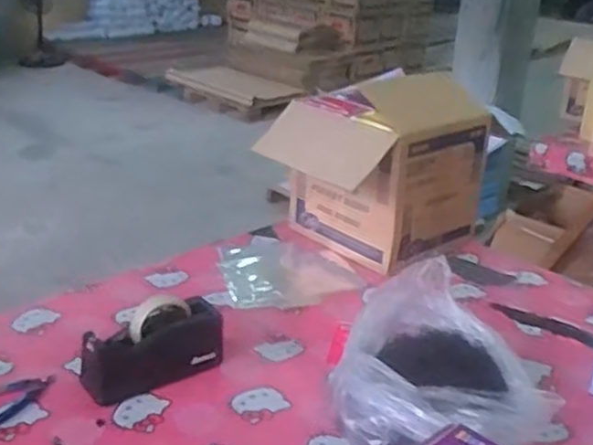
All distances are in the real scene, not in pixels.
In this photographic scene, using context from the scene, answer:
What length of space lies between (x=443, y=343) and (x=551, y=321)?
0.390 m

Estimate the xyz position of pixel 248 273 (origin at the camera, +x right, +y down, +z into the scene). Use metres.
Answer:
(-0.100, 0.108, 1.532)

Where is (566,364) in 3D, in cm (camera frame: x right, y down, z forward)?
(45.0, 23.6, 120.0)

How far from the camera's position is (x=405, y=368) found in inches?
39.80

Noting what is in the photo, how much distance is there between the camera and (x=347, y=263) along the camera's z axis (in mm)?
1533

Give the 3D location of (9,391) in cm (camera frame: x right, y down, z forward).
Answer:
(-42.1, 24.8, 107.4)

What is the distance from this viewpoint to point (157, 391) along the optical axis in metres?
1.090

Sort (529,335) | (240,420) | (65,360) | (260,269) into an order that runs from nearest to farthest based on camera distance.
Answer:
1. (240,420)
2. (65,360)
3. (529,335)
4. (260,269)

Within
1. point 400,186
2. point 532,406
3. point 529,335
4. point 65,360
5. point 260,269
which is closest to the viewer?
point 532,406

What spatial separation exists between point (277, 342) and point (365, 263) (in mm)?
329

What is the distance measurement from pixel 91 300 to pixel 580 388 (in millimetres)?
851

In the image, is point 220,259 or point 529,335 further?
point 220,259

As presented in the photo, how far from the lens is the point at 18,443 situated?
3.253ft

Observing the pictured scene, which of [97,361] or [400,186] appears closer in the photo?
[97,361]

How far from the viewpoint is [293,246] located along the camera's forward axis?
173.7cm

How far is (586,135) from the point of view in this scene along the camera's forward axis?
2.611 meters

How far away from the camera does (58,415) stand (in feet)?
3.383

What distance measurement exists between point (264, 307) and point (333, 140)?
1.389ft

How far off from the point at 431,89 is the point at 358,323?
2.223 feet

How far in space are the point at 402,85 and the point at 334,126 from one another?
0.167m

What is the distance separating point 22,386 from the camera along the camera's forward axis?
1.088 m

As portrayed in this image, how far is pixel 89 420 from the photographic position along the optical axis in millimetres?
1023

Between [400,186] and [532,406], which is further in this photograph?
[400,186]
